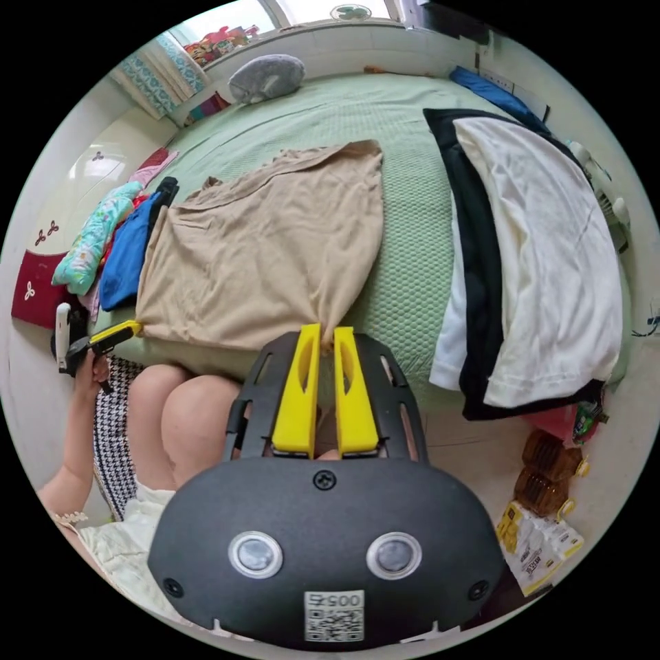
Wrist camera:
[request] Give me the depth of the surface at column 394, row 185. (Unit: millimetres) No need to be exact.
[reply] 205 millimeters from the camera.
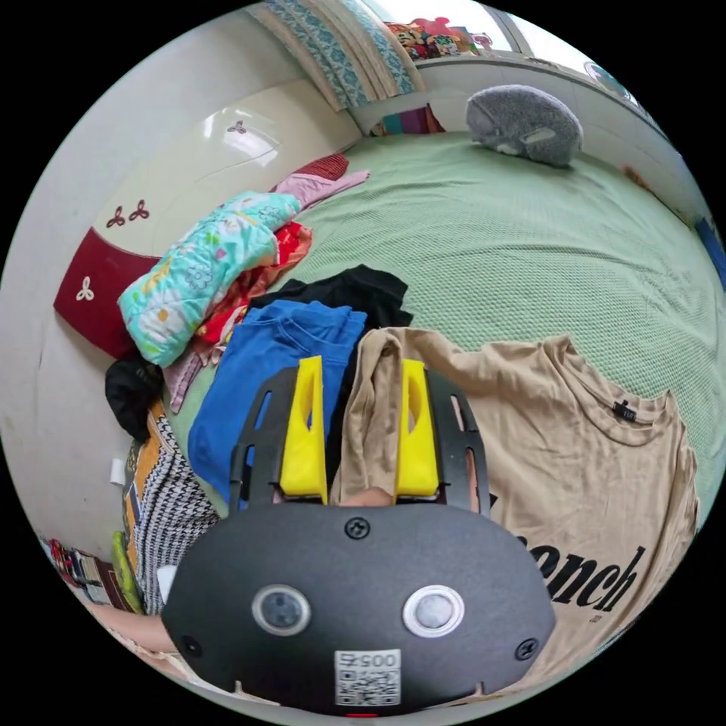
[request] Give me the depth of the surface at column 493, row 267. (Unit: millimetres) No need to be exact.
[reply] 235 millimeters from the camera.
